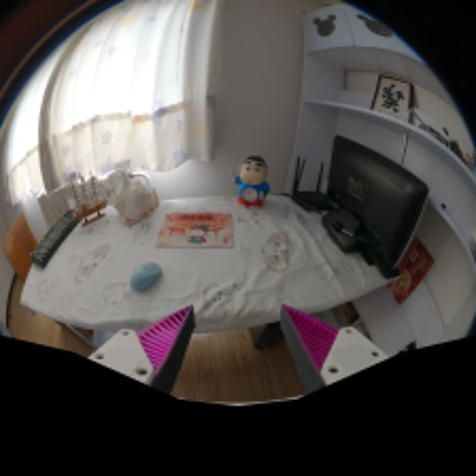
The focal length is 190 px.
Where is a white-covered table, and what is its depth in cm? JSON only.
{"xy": [234, 273], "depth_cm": 51.4}
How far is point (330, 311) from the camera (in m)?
0.77
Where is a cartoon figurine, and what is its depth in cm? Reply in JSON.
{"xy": [253, 181], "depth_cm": 69.5}
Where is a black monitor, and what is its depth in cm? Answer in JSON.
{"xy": [379, 196], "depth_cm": 46.5}
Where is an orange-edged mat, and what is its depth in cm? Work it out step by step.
Location: (196, 228)
Edges: (160, 230), (232, 230)
Size in the image = 232 − 160 = 72 px
True size ≈ 26.1 cm
Depth = focal length × true size / size in the image = 190 × 26.1 / 72 = 68.9 cm
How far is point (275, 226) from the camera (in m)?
0.70
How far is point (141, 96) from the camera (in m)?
0.57
